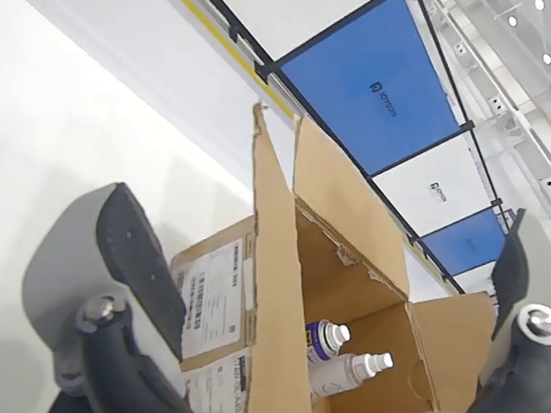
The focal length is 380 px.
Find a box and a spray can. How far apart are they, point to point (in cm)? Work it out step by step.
Box: pixel (320, 248), depth ~ 43.6 cm
Spray can: pixel (323, 336), depth ~ 42.3 cm
Offset across the image ~ 9.7 cm
Depth offset = 43.6 - 42.3 = 1.3 cm
Total distance = sqrt(offset across the image**2 + depth offset**2) = sqrt(9.7**2 + 1.3**2) = 9.8 cm
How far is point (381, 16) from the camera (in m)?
2.459
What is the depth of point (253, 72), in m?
2.507
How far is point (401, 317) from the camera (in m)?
0.549
